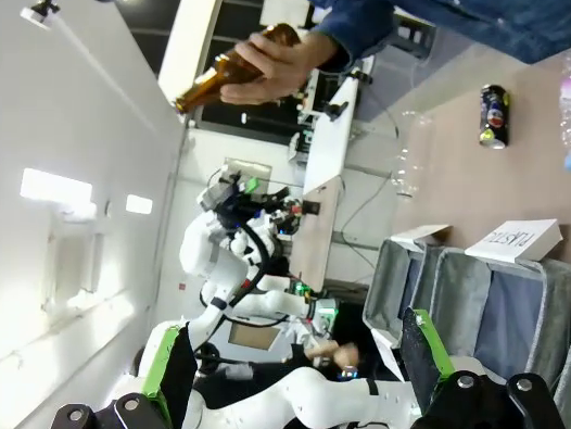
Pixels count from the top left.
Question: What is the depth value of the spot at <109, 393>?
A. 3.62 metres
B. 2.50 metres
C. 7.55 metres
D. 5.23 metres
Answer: A

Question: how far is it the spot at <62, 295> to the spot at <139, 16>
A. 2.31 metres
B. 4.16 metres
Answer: B

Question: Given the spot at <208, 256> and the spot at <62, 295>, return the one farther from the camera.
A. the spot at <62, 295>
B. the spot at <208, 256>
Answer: A

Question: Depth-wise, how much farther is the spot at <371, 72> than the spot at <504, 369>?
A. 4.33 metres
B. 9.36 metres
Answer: A

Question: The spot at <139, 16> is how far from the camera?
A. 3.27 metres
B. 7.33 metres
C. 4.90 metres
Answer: C

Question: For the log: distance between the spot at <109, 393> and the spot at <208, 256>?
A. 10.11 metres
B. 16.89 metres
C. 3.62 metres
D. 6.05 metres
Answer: C

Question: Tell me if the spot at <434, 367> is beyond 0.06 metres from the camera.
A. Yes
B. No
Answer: A

